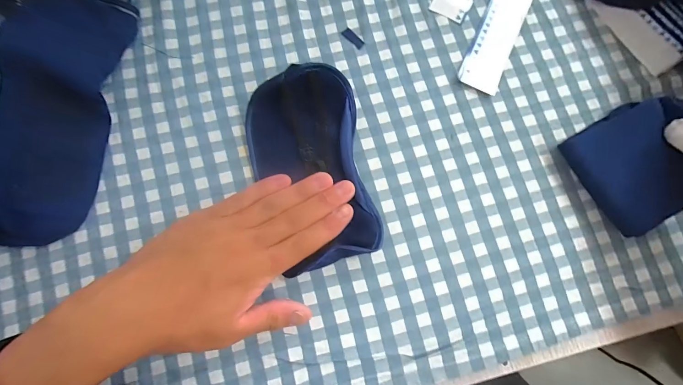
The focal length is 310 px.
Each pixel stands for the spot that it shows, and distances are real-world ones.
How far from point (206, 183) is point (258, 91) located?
0.087 m

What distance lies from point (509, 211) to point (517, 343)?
103mm

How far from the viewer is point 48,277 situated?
247 millimetres

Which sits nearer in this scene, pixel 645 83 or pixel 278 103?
pixel 278 103

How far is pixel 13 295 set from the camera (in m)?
0.247

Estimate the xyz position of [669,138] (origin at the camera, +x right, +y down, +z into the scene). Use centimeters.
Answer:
(26.7, -4.4, 25.5)

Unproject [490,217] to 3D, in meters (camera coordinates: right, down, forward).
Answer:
(0.124, 0.021, 0.260)

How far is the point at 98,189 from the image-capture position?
10.15 inches

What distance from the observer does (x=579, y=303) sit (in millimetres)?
249

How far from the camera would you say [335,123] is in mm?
257

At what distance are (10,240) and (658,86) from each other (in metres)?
0.554

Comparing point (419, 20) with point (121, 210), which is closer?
point (121, 210)

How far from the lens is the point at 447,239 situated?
0.257m

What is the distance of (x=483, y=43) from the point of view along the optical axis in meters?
0.284

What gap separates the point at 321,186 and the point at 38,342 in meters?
0.198

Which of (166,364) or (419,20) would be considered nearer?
(166,364)

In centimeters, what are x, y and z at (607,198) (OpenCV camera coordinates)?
(21.8, 0.5, 25.6)

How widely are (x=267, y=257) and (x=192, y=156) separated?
0.365ft

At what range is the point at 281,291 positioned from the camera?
25.0cm

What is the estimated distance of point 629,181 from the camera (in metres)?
0.255

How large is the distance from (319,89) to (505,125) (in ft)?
0.538
